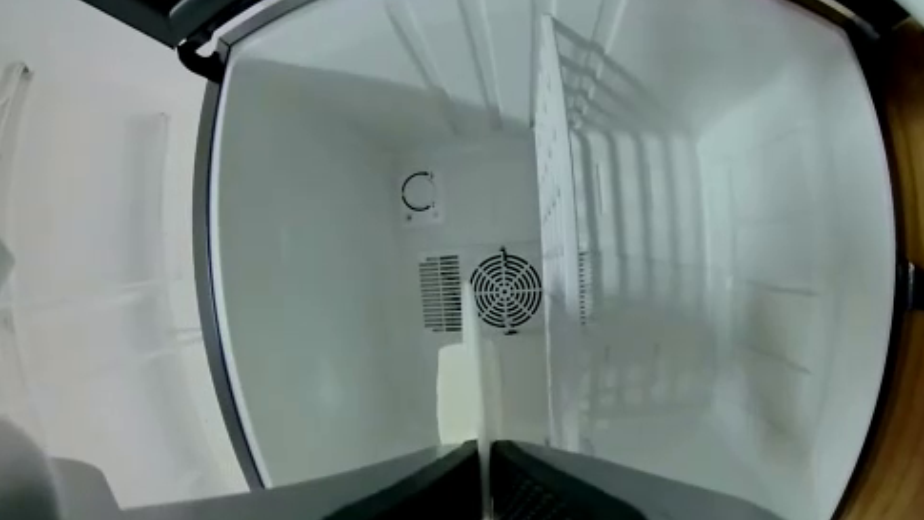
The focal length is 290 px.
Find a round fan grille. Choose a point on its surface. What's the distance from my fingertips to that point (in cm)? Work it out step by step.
Where the fingertips would meet: pixel (466, 431), depth ≈ 10.7 cm
Round fan grille: pixel (502, 290), depth ≈ 34.1 cm
Ahead = object depth - fingertip depth = 34.1 - 10.7 = 23.4 cm
Right of the fingertips ≈ 2.9 cm
Down from the fingertips ≈ -5.9 cm
Total distance = sqrt(ahead^2 + right^2 + down^2) = sqrt(23.4^2 + 2.9^2 + (-5.9)^2) = 24.3 cm
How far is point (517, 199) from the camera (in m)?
0.332
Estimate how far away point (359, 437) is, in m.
0.270
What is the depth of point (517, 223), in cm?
33.5
